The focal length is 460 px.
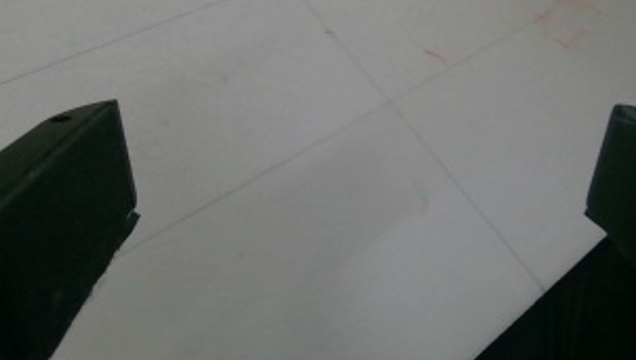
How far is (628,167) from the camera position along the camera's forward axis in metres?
0.08

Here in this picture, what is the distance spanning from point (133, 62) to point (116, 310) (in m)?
0.11

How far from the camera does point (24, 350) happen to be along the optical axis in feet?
0.21

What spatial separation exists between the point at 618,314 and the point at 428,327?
0.08m

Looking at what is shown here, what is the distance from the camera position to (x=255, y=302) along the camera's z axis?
170 millimetres

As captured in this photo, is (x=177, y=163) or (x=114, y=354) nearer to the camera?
(x=114, y=354)

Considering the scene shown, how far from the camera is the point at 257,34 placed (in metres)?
0.22

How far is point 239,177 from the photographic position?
19.0 cm

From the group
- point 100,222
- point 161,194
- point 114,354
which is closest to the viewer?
point 100,222

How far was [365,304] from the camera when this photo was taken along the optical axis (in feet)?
0.58

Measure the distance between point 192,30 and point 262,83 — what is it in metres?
0.04

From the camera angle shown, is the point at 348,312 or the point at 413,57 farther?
the point at 413,57

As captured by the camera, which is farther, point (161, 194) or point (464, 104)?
point (464, 104)

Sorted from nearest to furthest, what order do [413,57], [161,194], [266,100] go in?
[161,194] < [266,100] < [413,57]

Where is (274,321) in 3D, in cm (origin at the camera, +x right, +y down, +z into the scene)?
(-1.6, 5.1, 16.9)

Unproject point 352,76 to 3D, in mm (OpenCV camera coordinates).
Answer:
(17, -50, 220)

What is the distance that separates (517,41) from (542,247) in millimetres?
118

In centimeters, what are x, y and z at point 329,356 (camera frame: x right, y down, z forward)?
(0.4, 6.3, 16.7)

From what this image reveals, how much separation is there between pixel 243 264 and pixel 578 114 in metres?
0.19

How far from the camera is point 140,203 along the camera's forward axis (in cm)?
17.9

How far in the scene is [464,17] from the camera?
0.814 ft

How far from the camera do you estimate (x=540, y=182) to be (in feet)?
0.69

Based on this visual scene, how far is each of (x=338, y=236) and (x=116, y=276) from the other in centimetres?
8.3
